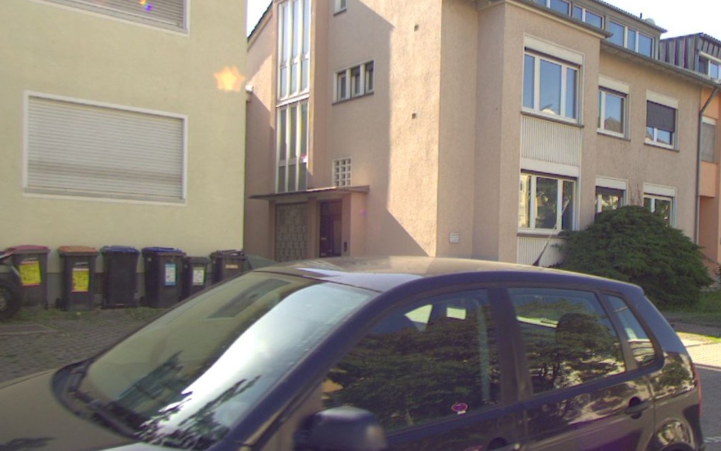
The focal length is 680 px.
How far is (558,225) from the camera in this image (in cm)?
1868

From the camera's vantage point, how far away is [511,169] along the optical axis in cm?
1741

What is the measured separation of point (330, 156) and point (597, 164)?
27.6 feet

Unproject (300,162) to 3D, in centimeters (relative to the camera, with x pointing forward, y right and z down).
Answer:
(2234, -188, -193)

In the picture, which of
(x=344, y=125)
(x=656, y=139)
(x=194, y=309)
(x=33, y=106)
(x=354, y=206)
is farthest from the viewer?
(x=656, y=139)

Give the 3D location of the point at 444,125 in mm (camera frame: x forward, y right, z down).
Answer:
(17394, 2158, -2450)

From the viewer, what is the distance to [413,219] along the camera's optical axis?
18068 mm

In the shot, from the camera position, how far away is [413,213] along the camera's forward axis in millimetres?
18075

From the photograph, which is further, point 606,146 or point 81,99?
point 606,146

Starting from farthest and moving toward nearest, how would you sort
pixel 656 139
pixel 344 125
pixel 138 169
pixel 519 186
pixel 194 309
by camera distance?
1. pixel 656 139
2. pixel 344 125
3. pixel 519 186
4. pixel 138 169
5. pixel 194 309

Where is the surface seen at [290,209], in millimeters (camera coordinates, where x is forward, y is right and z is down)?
(22882, -2274, -485)

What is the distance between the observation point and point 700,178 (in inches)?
979

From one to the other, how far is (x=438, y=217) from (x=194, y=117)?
6.57 metres

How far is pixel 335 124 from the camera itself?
70.1ft

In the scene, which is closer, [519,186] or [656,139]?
[519,186]

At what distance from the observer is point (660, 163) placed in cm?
2329

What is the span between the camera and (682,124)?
2413 cm

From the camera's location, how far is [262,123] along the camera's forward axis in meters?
25.4

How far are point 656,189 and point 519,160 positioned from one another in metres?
8.36

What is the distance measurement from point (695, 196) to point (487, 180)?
11653 millimetres

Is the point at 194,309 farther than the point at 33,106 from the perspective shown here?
No

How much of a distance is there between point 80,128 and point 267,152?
41.3ft

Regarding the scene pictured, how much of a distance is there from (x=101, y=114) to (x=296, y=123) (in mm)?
9907
